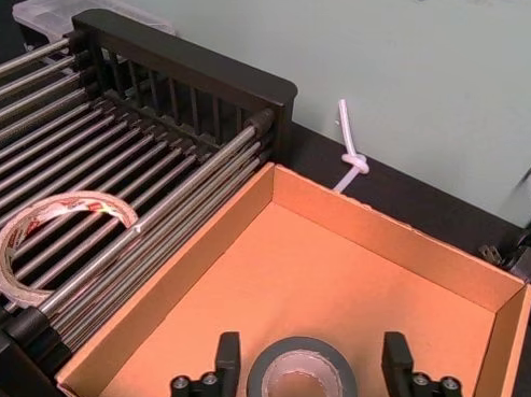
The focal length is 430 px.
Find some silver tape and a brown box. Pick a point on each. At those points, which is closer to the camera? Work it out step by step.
Silver tape: at (301, 344), depth ≈ 24.0 cm
Brown box: at (381, 242), depth ≈ 31.2 cm
Comparison: 24.0 < 31.2
Closer: silver tape
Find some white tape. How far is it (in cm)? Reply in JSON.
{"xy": [69, 200], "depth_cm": 30.7}
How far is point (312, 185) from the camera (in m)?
0.314
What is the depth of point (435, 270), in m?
0.300
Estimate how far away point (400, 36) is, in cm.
32.1
